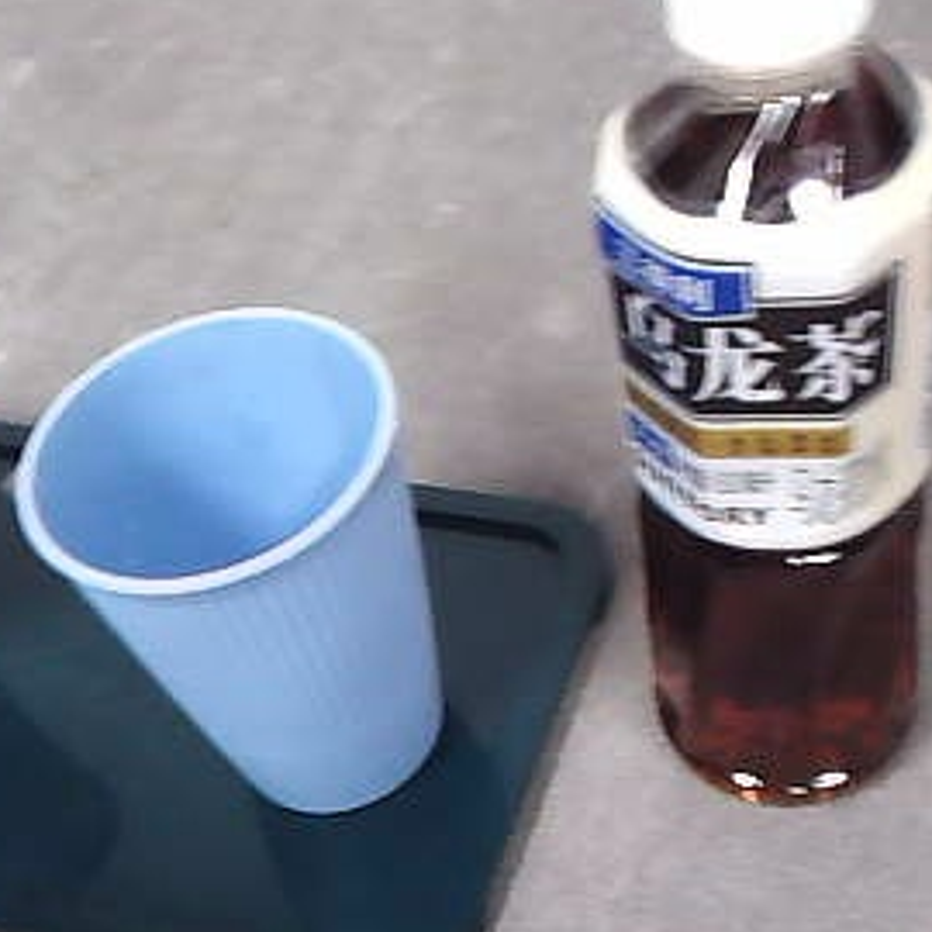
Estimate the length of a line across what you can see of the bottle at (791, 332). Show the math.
Actual size: about 5.6 cm
Edges: (616, 321), (930, 342)
Apparent size = sqrt((930 - 616)^2 + (342 - 321)^2) = 315 px
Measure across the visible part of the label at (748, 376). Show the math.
Actual size: about 5.4 cm
Edges: (626, 376), (923, 376)
Apparent size = 923 - 626 = 297 px
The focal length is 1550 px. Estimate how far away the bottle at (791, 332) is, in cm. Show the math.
Distance from the camera = focal length * actual size / apparent size = 1550 * 5.6 / 315 = 27.6 cm
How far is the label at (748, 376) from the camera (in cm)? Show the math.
Distance from the camera = focal length * actual size / apparent size = 1550 * 5.4 / 297 = 28.2 cm
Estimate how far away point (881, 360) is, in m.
0.276
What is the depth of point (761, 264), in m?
0.259
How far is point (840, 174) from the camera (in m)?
0.254
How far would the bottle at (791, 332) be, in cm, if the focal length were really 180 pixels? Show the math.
Distance from the camera = focal length * actual size / apparent size = 180 * 5.6 / 315 = 3.2 cm
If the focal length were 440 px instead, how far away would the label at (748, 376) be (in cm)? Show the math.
Distance from the camera = focal length * actual size / apparent size = 440 * 5.4 / 297 = 8.0 cm
